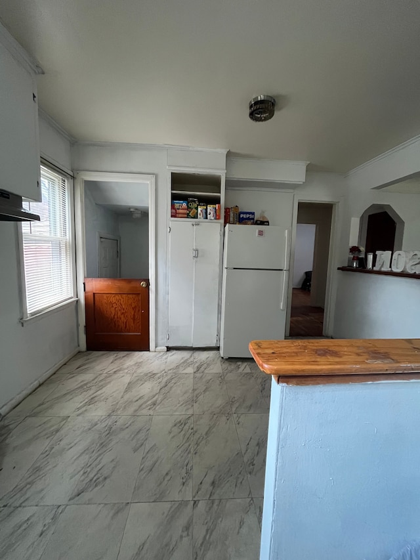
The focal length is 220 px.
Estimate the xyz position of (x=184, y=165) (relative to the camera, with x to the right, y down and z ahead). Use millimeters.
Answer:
(-293, -1334, 2502)

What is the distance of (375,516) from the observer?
0.64 meters

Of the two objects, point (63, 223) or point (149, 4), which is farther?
point (63, 223)

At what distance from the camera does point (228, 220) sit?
273 centimetres

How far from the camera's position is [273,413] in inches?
23.4

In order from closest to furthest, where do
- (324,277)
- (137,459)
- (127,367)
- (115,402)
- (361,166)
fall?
(137,459) → (115,402) → (127,367) → (361,166) → (324,277)

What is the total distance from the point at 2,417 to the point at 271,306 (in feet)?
8.30

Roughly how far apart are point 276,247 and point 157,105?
1.73 meters

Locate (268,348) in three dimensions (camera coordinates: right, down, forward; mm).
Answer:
(169, 201, 627)

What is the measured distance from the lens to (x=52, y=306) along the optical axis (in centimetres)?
218

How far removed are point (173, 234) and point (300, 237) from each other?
6.67 meters

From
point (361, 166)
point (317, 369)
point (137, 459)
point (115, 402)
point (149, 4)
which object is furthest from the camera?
point (361, 166)

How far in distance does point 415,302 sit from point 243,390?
1.81 m

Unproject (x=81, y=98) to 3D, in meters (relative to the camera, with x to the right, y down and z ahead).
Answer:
(-1.03, -1.45, 1.72)

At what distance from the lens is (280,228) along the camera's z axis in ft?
7.97

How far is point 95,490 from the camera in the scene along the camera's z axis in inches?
44.6

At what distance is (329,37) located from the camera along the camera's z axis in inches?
45.7

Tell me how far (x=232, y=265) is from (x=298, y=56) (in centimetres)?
169

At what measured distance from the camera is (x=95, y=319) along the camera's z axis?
2.65 meters

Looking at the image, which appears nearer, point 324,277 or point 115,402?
point 115,402

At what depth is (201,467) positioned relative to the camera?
127 cm

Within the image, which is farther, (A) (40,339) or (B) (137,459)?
(A) (40,339)

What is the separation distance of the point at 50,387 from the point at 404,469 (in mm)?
2444
